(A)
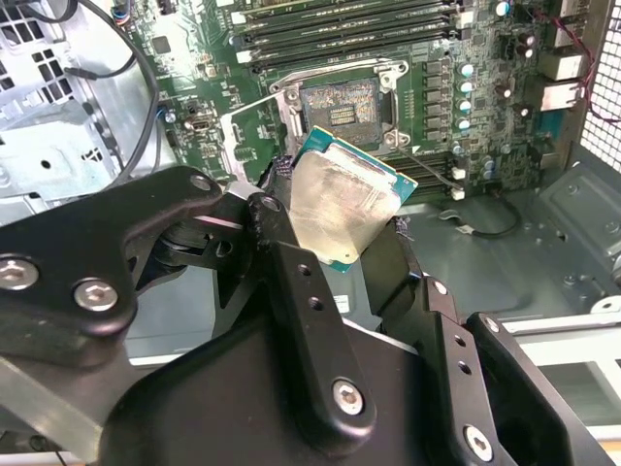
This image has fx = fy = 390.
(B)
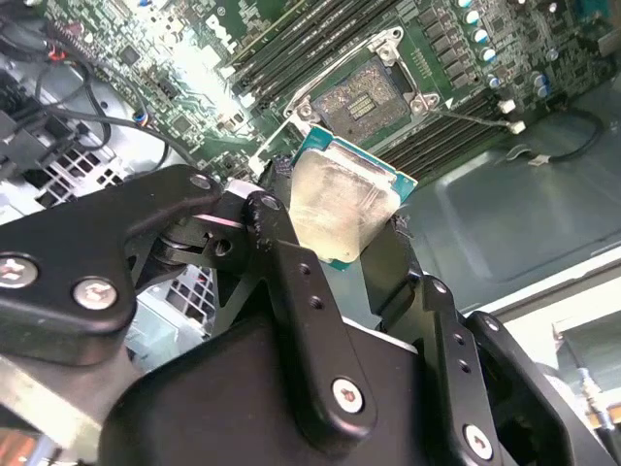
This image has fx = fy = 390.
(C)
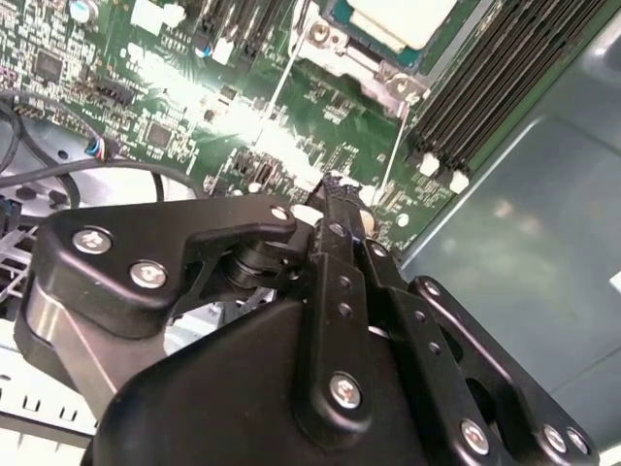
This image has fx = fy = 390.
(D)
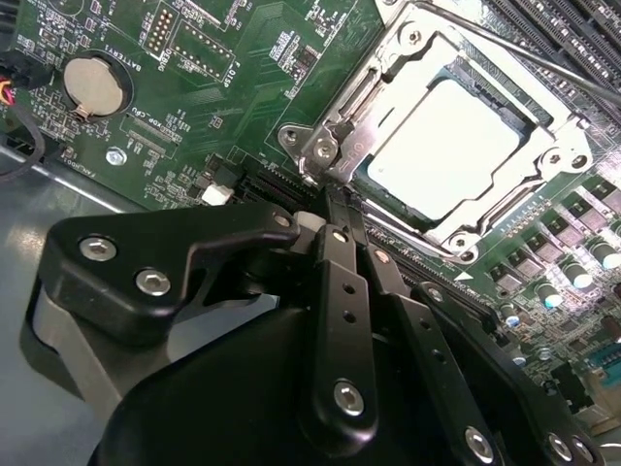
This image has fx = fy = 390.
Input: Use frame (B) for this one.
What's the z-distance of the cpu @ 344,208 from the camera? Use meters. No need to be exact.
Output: approximately 0.15 m
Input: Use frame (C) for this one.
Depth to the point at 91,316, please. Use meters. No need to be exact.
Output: approximately 0.07 m
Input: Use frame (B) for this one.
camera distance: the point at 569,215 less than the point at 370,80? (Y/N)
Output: Y
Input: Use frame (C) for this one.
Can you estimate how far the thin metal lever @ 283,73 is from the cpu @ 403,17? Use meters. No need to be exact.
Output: approximately 0.06 m
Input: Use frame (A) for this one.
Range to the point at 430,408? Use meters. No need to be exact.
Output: approximately 0.07 m
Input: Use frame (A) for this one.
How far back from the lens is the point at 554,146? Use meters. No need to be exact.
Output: approximately 0.29 m
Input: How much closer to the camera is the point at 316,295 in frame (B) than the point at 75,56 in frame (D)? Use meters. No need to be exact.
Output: 0.05 m
